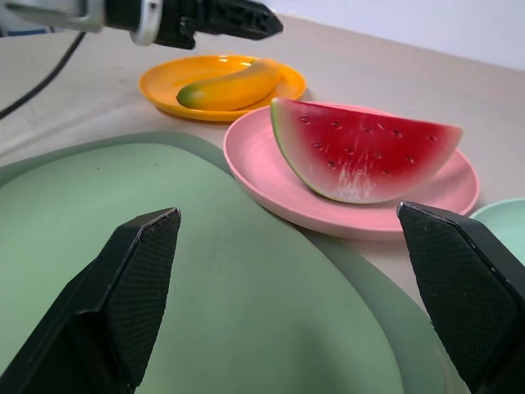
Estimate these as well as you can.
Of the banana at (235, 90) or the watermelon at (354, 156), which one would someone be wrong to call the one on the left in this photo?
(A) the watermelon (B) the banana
A
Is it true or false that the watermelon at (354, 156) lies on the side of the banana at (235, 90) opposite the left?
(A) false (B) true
B
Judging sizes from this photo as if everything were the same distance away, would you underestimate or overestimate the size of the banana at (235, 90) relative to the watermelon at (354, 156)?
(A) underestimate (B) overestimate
A
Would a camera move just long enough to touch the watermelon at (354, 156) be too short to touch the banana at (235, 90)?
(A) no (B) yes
B
